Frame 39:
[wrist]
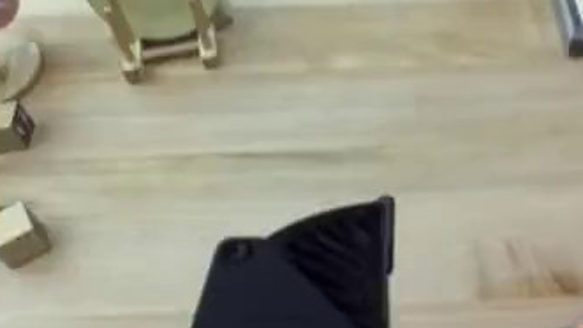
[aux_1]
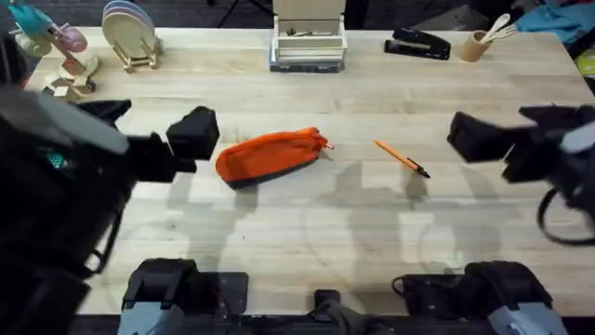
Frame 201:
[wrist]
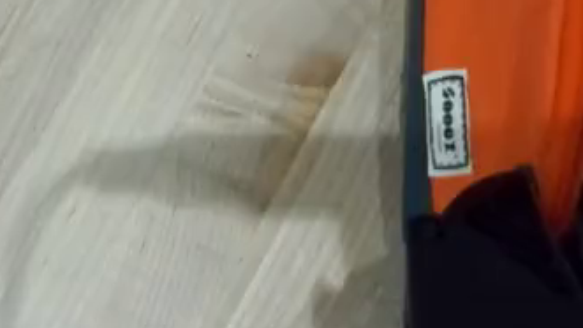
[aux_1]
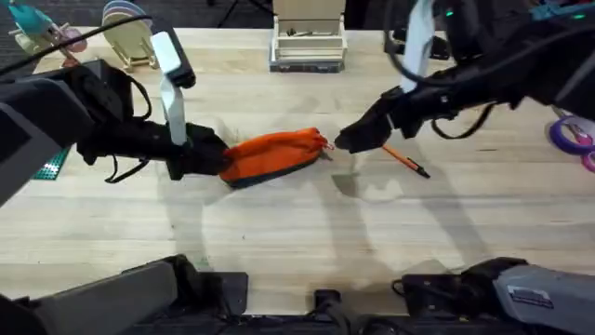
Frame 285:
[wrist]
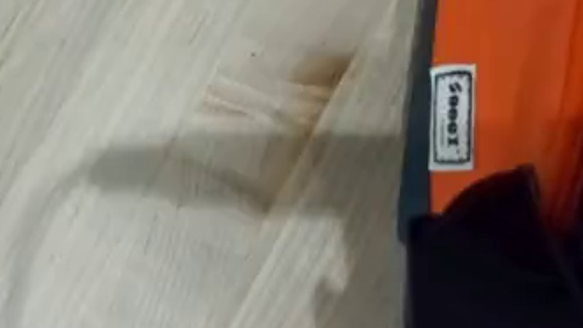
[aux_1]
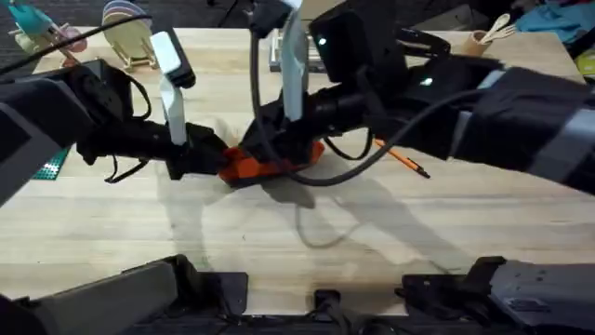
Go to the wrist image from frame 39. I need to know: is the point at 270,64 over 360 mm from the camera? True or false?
True.
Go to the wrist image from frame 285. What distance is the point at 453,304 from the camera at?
Approx. 120 mm.
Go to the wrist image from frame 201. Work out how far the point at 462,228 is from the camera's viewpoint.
Approx. 153 mm.
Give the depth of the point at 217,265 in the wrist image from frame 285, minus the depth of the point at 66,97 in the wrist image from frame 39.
-313 mm.
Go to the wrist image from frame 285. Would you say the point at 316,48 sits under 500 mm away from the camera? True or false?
True.
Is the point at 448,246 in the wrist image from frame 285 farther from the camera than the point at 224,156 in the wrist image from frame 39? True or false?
False.
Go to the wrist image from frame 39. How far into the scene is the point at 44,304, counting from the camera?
Approx. 470 mm.
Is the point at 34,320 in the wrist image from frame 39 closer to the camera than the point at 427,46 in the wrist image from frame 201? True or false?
False.
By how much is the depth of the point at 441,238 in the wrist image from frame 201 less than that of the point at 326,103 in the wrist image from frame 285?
117 mm.
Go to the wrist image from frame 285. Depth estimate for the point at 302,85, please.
Approx. 269 mm.
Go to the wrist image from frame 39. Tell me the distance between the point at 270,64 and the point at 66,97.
Approx. 173 mm.
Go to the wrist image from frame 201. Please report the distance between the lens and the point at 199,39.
Approx. 272 mm.
